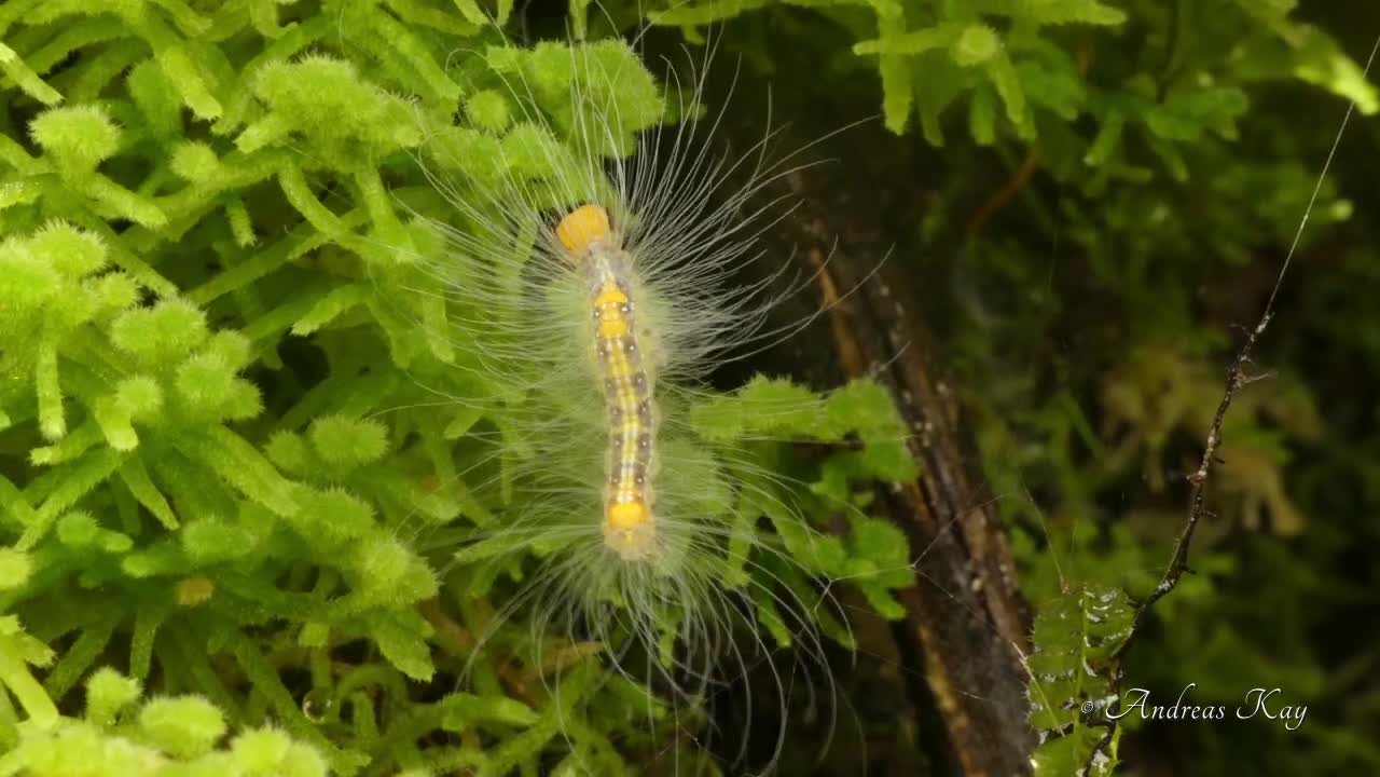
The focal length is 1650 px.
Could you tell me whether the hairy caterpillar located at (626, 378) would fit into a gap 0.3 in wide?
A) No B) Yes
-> A
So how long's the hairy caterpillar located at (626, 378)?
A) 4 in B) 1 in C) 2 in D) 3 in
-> C
